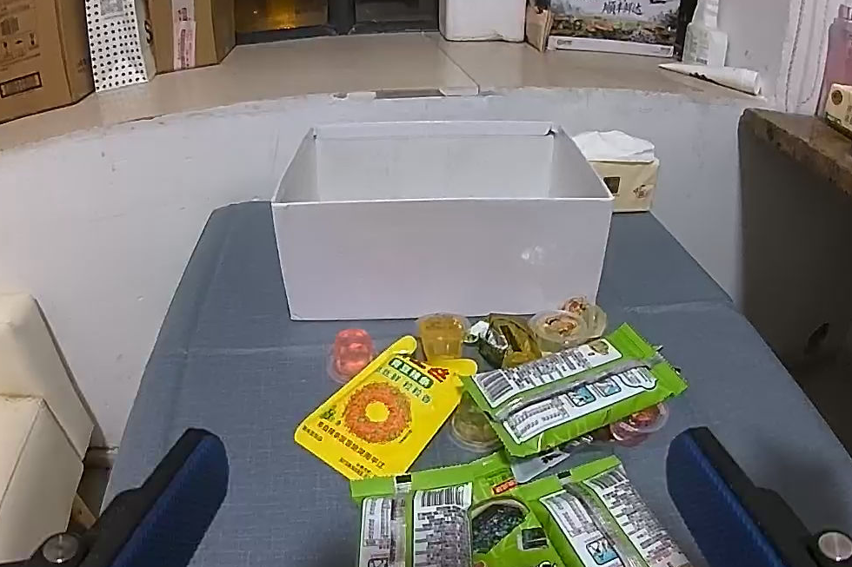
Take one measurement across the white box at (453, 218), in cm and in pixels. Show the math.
Physical span ≈ 28.0 cm
Edge pixels: (274, 224), (611, 213)
Span in the image = √((611 − 274)² + (224 − 213)²) = 337 px
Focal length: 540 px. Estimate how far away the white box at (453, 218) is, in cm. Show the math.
Distance from the camera = focal length × physical span / span in the image = 540 × 28.0 / 337 = 44.9 cm
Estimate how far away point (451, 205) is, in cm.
42.0
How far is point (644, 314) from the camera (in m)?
0.497
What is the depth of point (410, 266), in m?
0.450
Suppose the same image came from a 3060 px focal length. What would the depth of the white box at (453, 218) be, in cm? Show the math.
Distance from the camera = focal length × physical span / span in the image = 3060 × 28.0 / 337 = 254.2 cm
